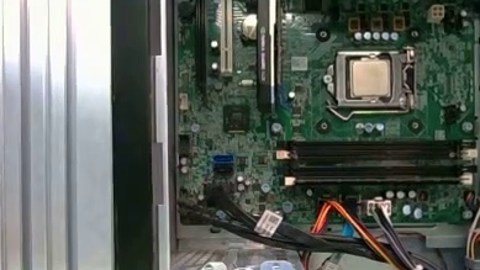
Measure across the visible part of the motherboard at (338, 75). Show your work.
True size ≈ 24.5 cm
Endpoints: (177, 75), (475, 75)
Size in the image = 475 − 177 = 298 px
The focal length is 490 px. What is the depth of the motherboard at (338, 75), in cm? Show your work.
Distance from the camera = focal length × true size ÷ size in the image = 490 × 24.5 ÷ 298 = 40.3 cm
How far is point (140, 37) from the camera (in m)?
0.24
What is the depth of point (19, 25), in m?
0.41
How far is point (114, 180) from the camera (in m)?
0.24
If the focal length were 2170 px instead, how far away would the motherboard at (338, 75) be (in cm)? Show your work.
Distance from the camera = focal length × true size ÷ size in the image = 2170 × 24.5 ÷ 298 = 178.4 cm
